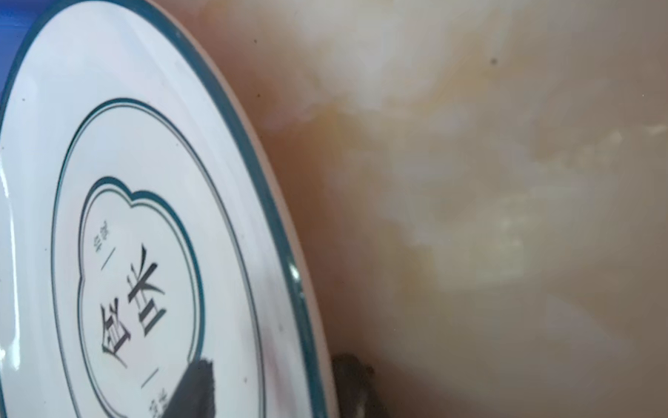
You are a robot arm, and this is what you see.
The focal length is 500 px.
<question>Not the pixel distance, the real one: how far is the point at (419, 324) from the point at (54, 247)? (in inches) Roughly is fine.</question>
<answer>6 in</answer>
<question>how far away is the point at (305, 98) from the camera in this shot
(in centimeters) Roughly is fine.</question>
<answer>10 cm</answer>
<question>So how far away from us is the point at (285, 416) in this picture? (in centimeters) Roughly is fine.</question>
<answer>10 cm</answer>
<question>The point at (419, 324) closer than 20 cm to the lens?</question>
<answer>Yes</answer>
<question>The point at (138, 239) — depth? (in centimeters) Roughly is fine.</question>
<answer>14 cm</answer>
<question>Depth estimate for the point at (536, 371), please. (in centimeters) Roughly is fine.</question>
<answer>8 cm</answer>
